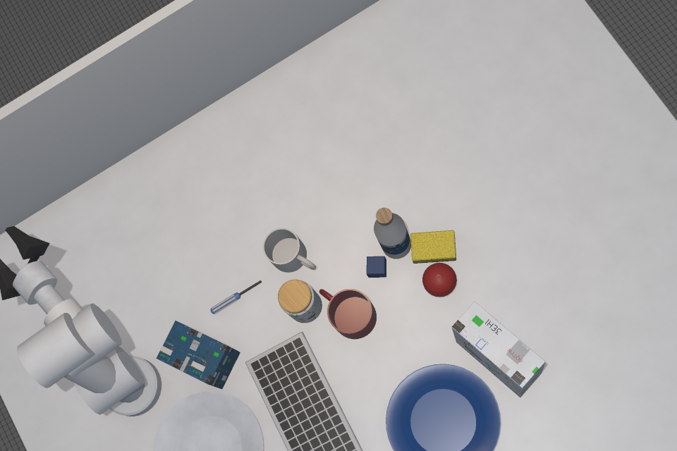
**Tell me the distance from the viewpoint to the box at (198, 355).**
approx. 6 feet

**What is the distance between the camera and the bottle at (392, 234)?**
approx. 6 feet

**Compute the depth of the cube at (376, 266) in camera coordinates.**
approx. 7 feet

**Compute the depth of the plate at (443, 411) in camera coordinates.**
approx. 6 feet

